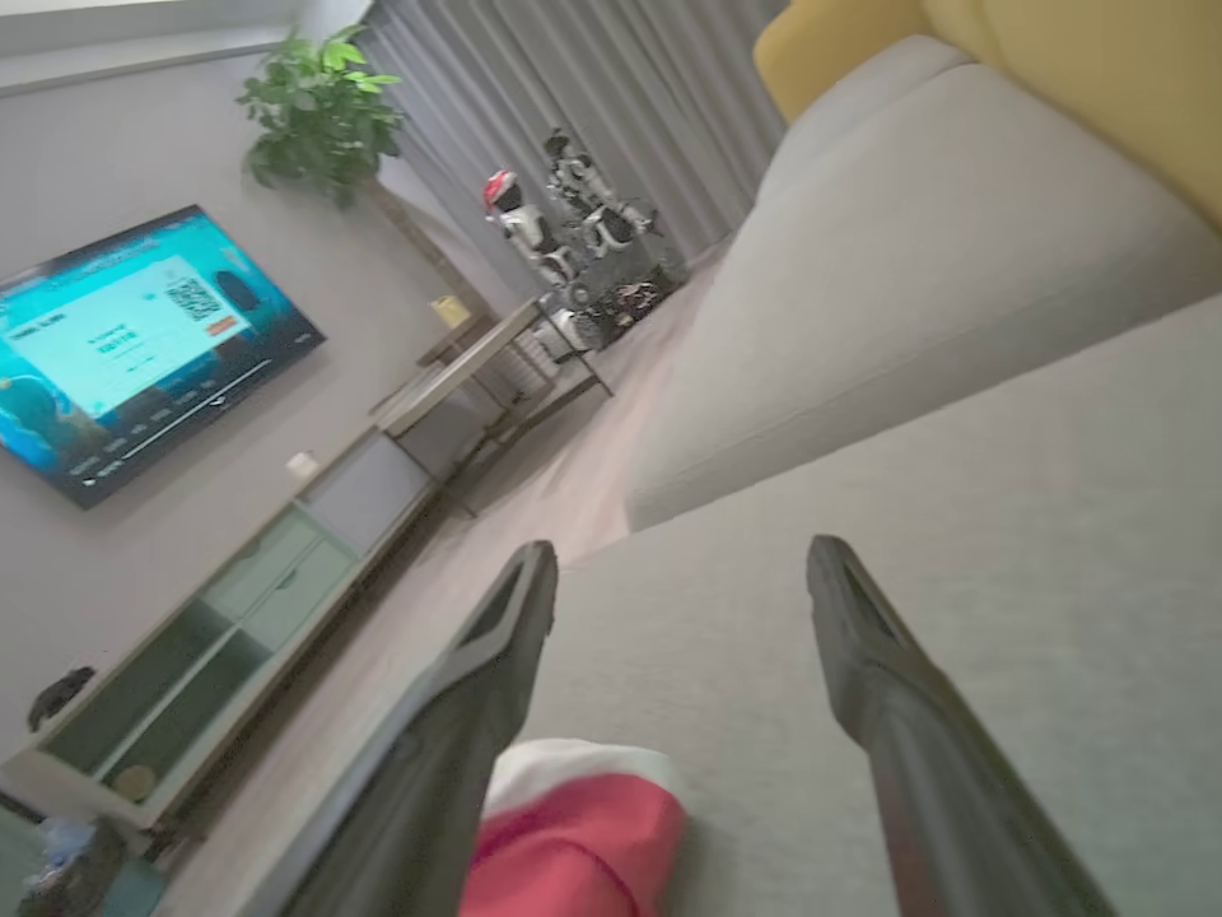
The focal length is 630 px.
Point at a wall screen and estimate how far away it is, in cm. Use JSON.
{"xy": [99, 344], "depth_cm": 208.3}
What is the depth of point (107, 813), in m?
1.672
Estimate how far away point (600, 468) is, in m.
1.900
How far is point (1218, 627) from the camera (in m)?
0.166
